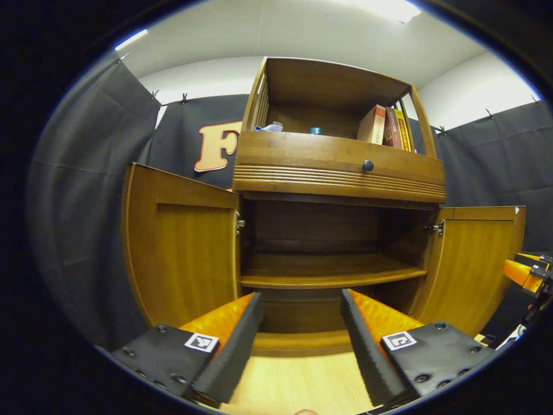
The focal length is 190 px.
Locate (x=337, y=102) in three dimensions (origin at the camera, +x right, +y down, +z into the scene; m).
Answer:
(0.279, -0.591, 0.733)

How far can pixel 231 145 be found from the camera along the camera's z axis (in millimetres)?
954

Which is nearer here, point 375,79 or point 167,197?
point 167,197

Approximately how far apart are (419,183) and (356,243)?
446mm

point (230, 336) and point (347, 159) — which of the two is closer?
point (230, 336)

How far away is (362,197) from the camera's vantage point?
377 mm

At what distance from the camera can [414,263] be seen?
44.7 centimetres

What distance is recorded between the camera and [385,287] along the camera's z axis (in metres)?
0.607

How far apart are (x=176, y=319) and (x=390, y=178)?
49.5 centimetres

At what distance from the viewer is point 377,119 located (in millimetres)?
562

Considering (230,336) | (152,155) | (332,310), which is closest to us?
(230,336)

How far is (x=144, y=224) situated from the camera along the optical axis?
13.3cm

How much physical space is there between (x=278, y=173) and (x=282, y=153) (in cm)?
5.4

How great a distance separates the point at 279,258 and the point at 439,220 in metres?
0.550

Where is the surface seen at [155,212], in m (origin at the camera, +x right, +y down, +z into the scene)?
(-0.116, 0.005, 0.148)

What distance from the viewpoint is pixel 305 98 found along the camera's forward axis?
0.751 m

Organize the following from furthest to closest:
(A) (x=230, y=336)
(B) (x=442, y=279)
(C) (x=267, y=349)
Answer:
(C) (x=267, y=349), (B) (x=442, y=279), (A) (x=230, y=336)

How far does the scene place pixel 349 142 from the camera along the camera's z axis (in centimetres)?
38.5

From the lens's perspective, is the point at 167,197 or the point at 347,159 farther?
the point at 347,159

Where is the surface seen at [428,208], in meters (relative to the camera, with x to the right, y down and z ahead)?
(0.411, 0.003, 0.379)

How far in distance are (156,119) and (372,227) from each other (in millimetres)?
1477

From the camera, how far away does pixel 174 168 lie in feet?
3.088

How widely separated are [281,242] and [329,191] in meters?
0.445
